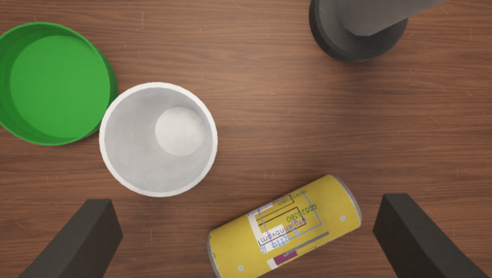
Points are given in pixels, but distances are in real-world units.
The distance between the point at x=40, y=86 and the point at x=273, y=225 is 24.2 cm.
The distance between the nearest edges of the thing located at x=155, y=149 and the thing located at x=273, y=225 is 6.5 cm.
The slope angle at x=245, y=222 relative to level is 73°.
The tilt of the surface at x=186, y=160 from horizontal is 82°.
